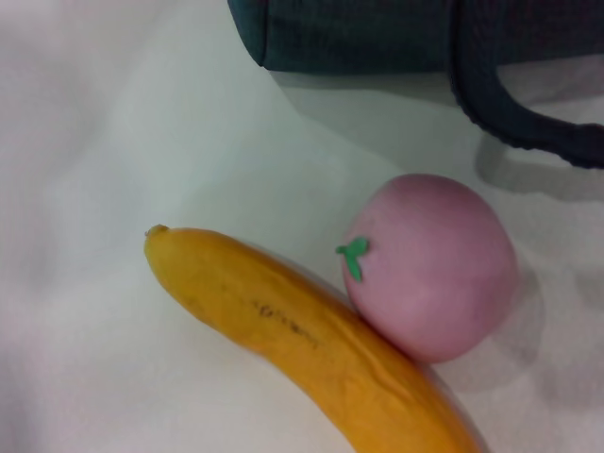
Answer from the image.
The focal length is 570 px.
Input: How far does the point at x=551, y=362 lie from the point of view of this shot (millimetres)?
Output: About 222 millimetres
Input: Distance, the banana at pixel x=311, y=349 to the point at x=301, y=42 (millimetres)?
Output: About 118 millimetres
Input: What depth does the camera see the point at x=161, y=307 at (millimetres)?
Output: About 248 millimetres
